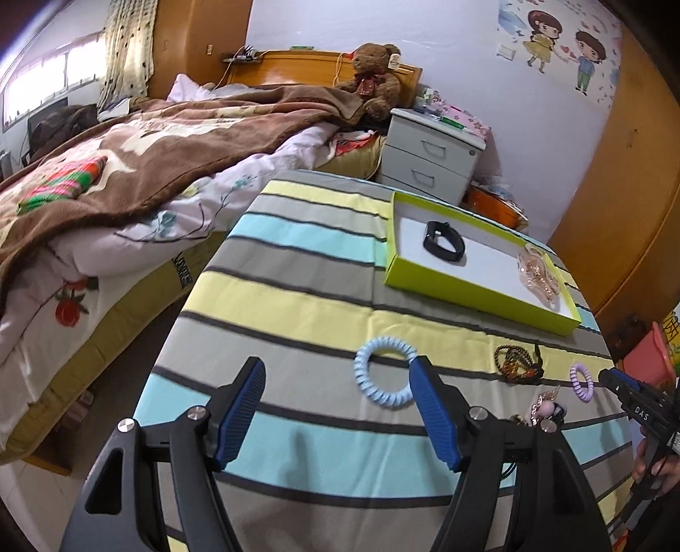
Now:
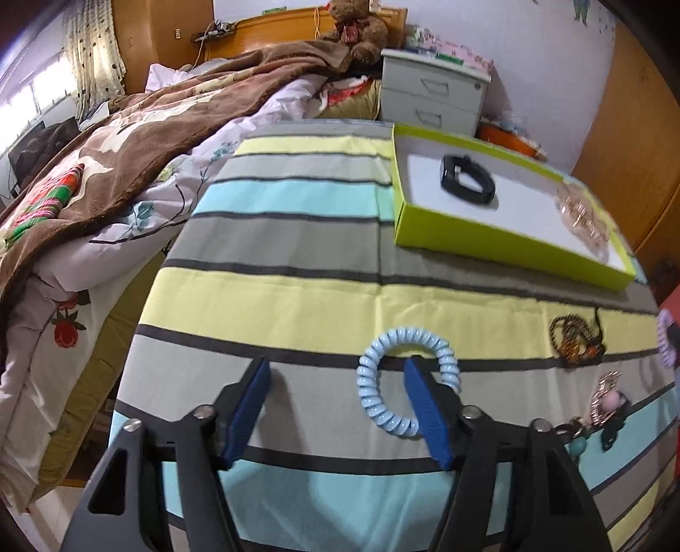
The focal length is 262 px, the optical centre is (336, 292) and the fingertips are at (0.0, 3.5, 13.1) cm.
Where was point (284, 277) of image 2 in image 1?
[305, 294]
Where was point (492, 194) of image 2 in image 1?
[462, 254]
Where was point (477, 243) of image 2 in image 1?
[443, 288]
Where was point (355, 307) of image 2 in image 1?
[354, 321]
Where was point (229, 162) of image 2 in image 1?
[259, 198]
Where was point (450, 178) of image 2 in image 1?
[430, 240]
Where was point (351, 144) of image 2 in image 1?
[358, 202]
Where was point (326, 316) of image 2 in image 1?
[333, 324]
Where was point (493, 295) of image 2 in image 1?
[451, 326]
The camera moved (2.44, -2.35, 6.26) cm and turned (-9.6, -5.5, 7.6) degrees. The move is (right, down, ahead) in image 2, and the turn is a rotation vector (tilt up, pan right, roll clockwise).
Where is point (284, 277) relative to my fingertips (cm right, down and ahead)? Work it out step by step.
In image 1: (305, 294)
Lens distortion: small
Without the rotation = (305, 294) rotated by (9.6, 5.5, -7.6) degrees = (328, 252)
Disparity in x = 328 - 284 = 44 px
Pixels from centre = 328 - 336 = -8 px
Depth = (focal length · move right - pixels from centre · move ahead) / disparity = (262 · 2.44 - (-8) · 6.26) / 44 = (639.28 - (-50.08)) / 44 = 689.36 / 44 = 15.7 cm
Right of the camera = (x - centre x) · depth / focal length = (284 - 336) · 15.7 / 262 = -3.1 cm
Down from the camera = (y - centre y) · depth / focal length = (277 - 292) · 15.7 / 262 = -0.9 cm
Offset = (right, down, depth) - fingertips = (-3.1, -0.9, 15.7) - (0.0, 3.5, 13.1) = (-3.1, -4.4, 2.6) cm
Between the fingers? no
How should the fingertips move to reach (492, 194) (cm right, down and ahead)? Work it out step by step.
In image 1: (462, 254)
Lens distortion: too large to triangulate
Depth by eye ≈ 19.0 cm
Right of the camera ≈ 13.8 cm
Down from the camera ≈ -8.6 cm
Offset = (right, down, depth) - fingertips = (13.8, -8.6, 19.0) - (0.0, 3.5, 13.1) = (13.8, -12.1, 5.9) cm
Between the fingers? no
